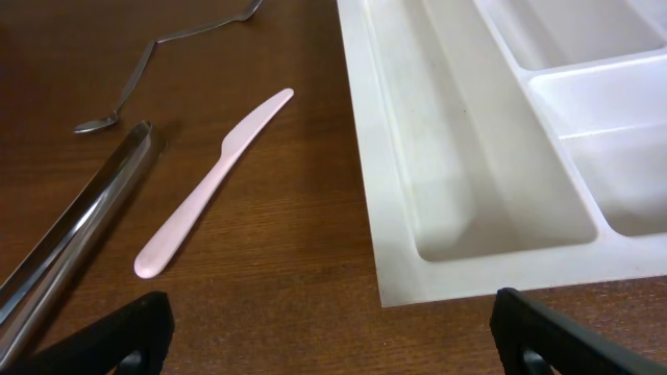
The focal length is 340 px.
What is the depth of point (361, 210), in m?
0.214
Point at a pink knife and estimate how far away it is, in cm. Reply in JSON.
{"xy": [161, 248], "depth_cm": 21.8}
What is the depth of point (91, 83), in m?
0.335
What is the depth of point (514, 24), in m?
0.278
